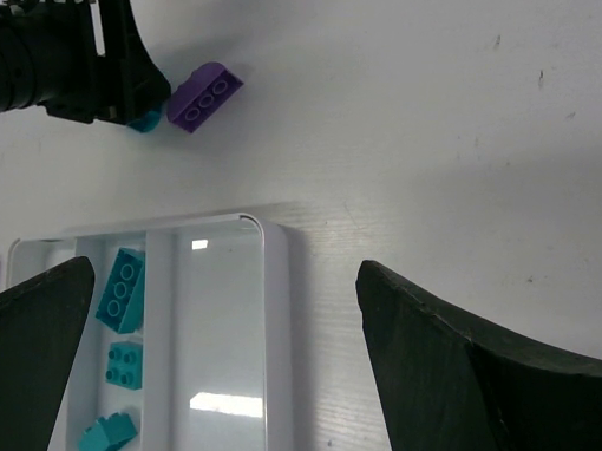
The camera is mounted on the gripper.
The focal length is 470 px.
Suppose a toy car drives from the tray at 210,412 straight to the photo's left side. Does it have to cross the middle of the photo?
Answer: no
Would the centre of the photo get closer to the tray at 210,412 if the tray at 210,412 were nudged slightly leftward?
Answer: no
